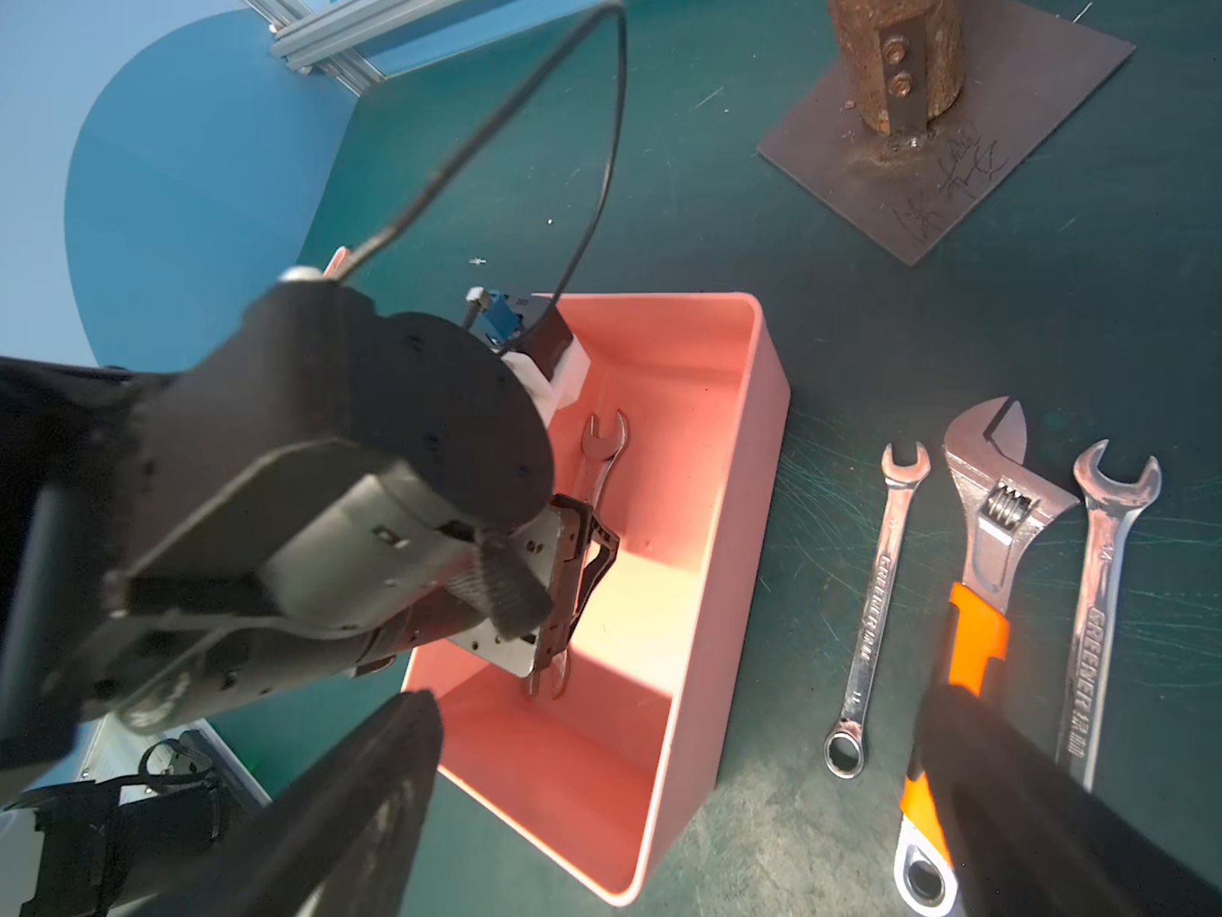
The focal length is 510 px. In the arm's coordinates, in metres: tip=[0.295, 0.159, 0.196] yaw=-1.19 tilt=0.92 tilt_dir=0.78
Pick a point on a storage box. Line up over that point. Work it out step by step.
Storage box: at (749, 477)
Going straight down, the gripper lands at: (841, 683)
Offset right in the image: about -0.025 m
Offset up in the image: about 0.086 m
Image right, in the arm's axes = (cos(yaw), sin(yaw)) = (cos(-1.19), sin(-1.19)) = (0.372, -0.928)
Image up, in the arm's axes = (-sin(yaw), cos(yaw)) = (0.928, 0.372)
Move = offset right * image right + offset up * image up = -0.025 * (0.372, -0.928) + 0.086 * (0.928, 0.372) = (0.071, 0.055) m
Goal = tip + move = (0.295, 0.159) + (0.071, 0.055) = (0.366, 0.214) m
Length of the move = sqrt(0.071^2 + 0.055^2) = 0.090 m
Lined up to begin with (within 0.02 m)? 0.090 >= 0.02, so no
